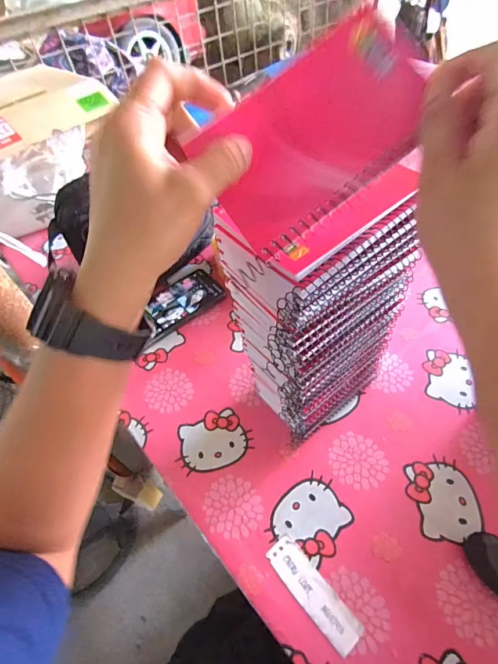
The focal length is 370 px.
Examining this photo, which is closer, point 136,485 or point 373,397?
point 373,397

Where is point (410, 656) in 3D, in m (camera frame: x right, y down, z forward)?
(0.143, 0.288, 0.303)

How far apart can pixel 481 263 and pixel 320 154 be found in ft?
0.349

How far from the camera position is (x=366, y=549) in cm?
35.6

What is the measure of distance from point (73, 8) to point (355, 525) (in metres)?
1.045

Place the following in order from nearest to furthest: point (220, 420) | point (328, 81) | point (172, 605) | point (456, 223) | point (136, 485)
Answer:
1. point (456, 223)
2. point (328, 81)
3. point (220, 420)
4. point (136, 485)
5. point (172, 605)

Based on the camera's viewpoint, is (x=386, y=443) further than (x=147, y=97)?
Yes

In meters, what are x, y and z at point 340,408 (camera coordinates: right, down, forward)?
(0.114, 0.096, 0.447)

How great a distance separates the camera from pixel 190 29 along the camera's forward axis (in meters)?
0.926

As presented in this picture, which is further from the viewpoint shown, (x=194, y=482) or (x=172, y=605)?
(x=172, y=605)

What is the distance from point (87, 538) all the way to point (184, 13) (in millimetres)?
1397

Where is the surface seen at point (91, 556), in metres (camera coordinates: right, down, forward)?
(-0.470, 0.674, 1.063)

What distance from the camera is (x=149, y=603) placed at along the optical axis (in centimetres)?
97.8

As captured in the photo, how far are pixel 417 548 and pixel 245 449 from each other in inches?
8.13

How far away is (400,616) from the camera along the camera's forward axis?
1.052 ft

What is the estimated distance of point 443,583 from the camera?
33.3 centimetres

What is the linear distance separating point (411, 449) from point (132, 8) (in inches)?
40.68

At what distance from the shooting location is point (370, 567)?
34.7cm

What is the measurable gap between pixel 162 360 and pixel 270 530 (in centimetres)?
26.6

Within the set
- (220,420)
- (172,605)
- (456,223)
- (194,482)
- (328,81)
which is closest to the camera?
(456,223)

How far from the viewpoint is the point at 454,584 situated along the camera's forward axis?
333 millimetres

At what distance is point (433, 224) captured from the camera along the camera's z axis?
0.615ft

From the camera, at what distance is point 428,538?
35.8 cm
